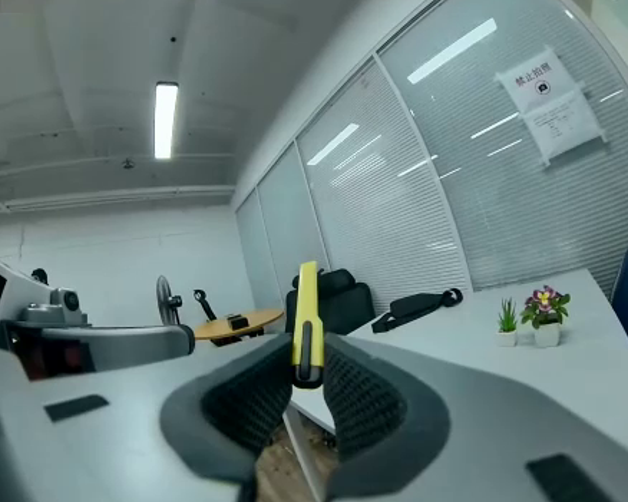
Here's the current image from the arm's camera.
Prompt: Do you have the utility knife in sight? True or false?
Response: true

